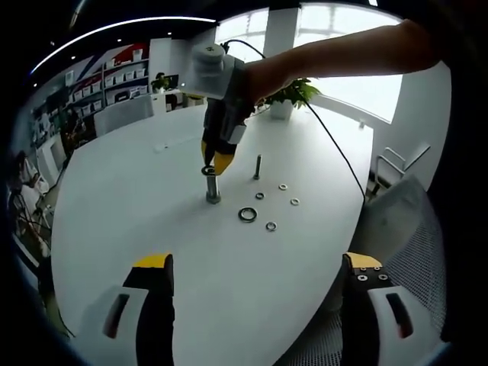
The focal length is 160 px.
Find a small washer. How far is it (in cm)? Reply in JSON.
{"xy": [245, 210], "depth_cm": 29.7}
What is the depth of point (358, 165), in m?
0.515
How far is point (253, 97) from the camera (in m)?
0.197
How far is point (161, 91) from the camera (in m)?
2.173
